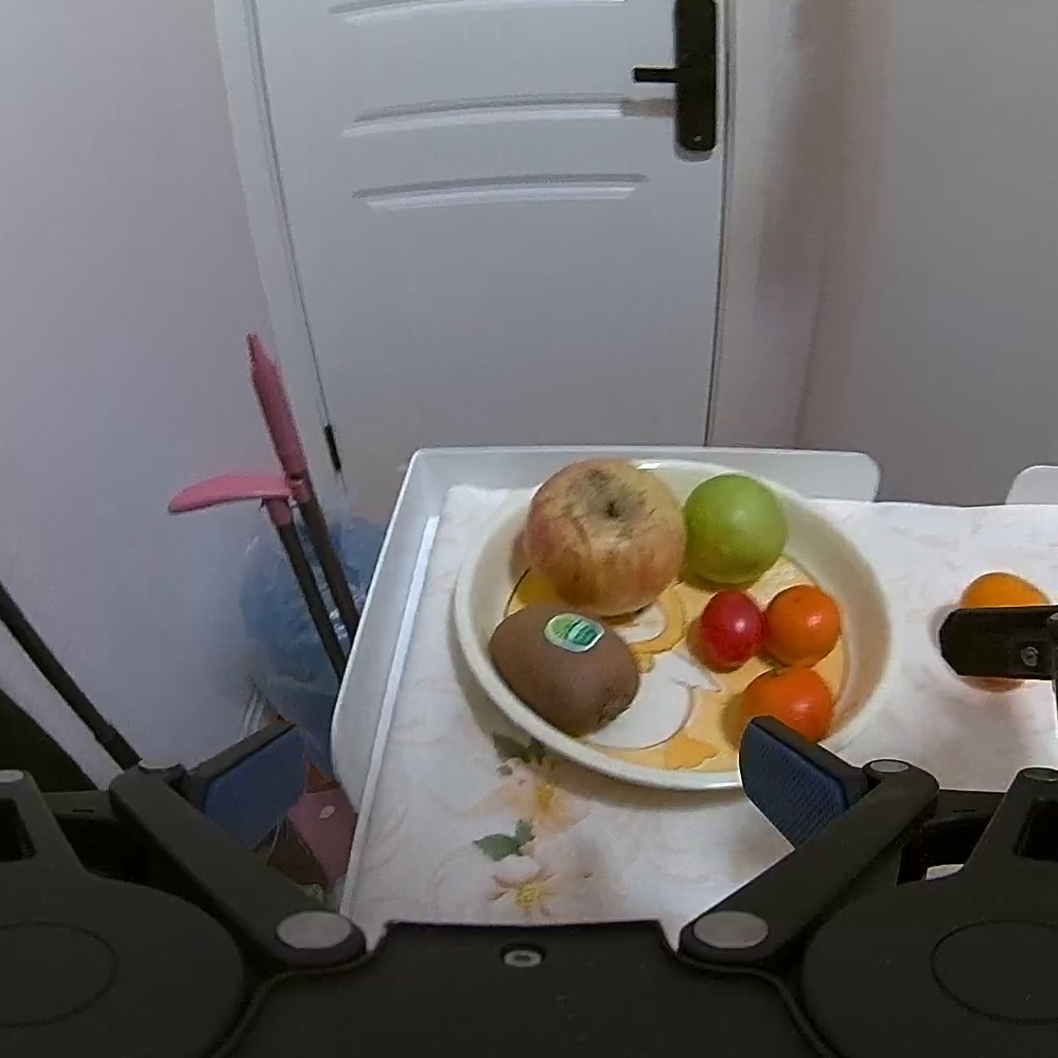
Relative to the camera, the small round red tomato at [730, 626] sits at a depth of 0.288m.
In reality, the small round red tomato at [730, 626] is 0.029m wide.
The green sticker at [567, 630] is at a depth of 0.270m.
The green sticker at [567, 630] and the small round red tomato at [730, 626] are 0.072m apart.
